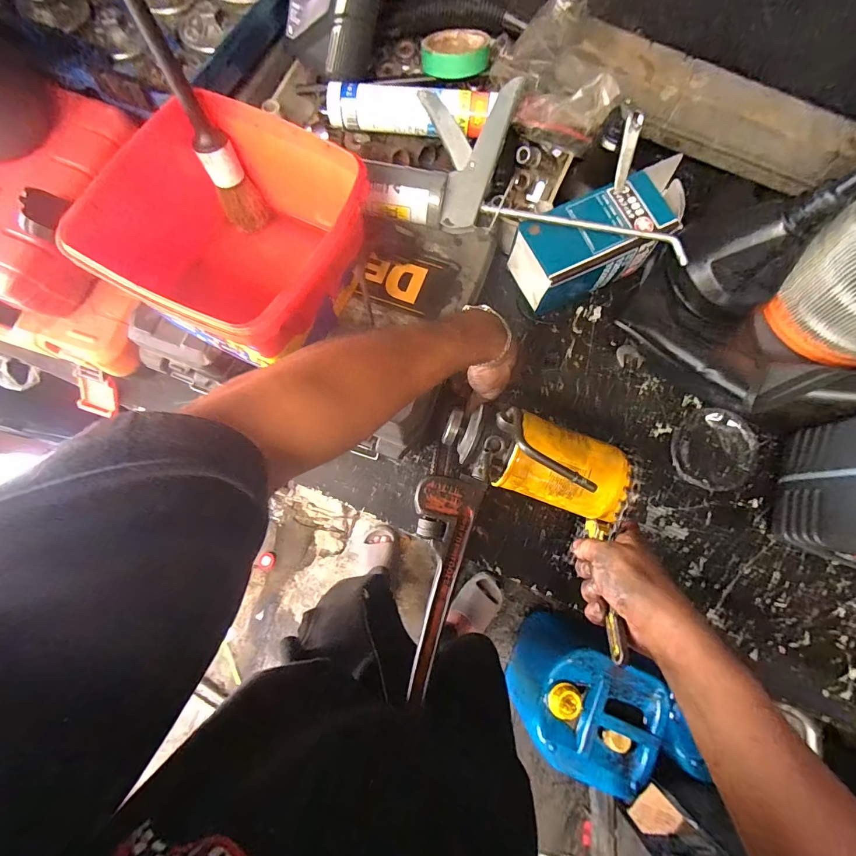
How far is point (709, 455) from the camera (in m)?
0.483
